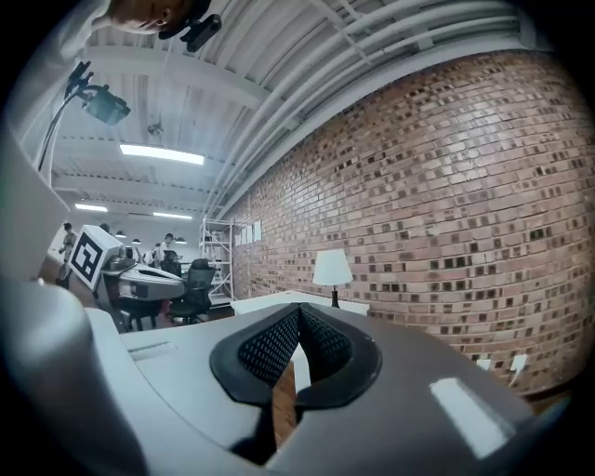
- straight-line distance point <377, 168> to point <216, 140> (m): 2.49
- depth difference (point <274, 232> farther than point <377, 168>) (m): 0.85
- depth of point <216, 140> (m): 1.91
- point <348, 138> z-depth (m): 1.00
